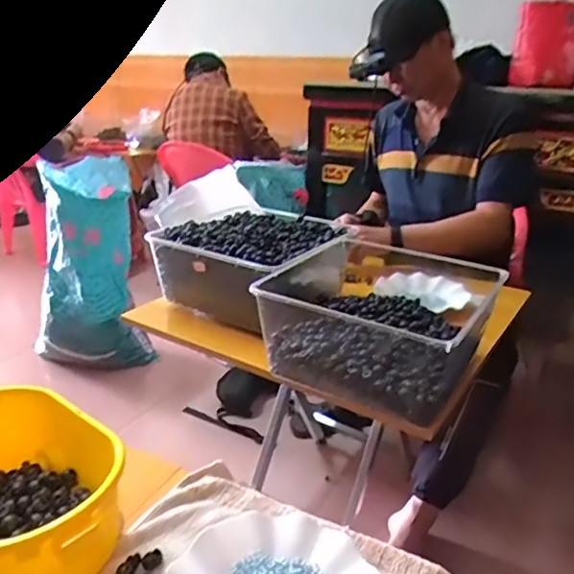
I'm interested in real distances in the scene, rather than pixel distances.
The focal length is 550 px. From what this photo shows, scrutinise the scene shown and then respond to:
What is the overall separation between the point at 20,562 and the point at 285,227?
78.5 centimetres

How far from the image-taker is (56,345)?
5.825 ft

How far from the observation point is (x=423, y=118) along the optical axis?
4.360 ft

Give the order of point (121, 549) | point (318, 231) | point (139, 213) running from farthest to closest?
point (139, 213) → point (318, 231) → point (121, 549)

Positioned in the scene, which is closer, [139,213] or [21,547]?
[21,547]

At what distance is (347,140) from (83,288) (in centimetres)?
97.4

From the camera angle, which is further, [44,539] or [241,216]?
[241,216]

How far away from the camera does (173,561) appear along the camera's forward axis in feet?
1.633

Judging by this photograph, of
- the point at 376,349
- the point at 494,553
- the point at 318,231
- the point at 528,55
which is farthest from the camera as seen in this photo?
the point at 528,55

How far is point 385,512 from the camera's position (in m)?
1.320

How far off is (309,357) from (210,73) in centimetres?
164.8

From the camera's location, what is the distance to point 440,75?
4.258ft

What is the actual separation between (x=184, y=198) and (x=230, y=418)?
0.653 meters

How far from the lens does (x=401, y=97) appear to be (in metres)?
1.294

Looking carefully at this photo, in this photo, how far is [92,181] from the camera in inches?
69.44

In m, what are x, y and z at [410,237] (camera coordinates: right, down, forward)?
(0.288, -0.116, 1.290)

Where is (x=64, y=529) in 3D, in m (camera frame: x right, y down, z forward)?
(-0.172, 0.187, 0.426)

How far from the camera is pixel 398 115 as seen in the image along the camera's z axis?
1361mm

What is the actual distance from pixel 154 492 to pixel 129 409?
4.067 ft

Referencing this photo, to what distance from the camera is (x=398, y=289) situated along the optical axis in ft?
3.940

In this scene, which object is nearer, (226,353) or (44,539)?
(44,539)

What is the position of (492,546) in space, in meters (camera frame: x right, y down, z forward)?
(0.497, 0.627, 1.332)

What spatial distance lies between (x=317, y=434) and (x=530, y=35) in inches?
47.99
